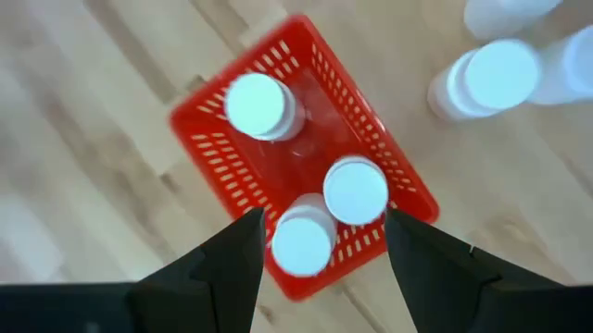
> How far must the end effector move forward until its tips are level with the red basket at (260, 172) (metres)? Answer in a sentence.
Projected onto the approach axis, the distance from the fingertips to the red basket at (260, 172) comes to 0.137 metres.
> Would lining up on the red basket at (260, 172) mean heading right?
No.
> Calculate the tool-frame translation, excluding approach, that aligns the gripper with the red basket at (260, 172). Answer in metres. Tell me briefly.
You'd move 0.042 metres left and 0.033 metres down.
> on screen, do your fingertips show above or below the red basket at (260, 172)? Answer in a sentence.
In the camera image, the fingertips are below the red basket at (260, 172).
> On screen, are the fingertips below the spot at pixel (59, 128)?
Yes.
